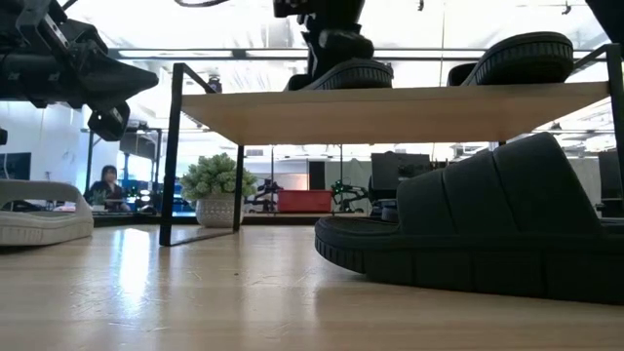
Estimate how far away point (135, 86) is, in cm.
39.6
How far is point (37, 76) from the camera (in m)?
0.362
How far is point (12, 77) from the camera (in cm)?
35.5
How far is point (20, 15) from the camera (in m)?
0.305
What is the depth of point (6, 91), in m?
0.368
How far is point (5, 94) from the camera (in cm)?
37.1
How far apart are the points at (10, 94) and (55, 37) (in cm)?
10.2
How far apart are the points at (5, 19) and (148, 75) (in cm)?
16.9
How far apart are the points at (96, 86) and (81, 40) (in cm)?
8.5
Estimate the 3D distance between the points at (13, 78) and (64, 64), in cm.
5.7
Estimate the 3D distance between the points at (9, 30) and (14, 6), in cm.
3.2
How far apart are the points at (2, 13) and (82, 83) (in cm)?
13.3
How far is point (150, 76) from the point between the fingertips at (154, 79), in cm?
0.6
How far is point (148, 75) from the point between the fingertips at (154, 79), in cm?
0.8
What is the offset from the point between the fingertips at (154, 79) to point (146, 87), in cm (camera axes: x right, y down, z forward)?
-0.9, 1.0, -0.1
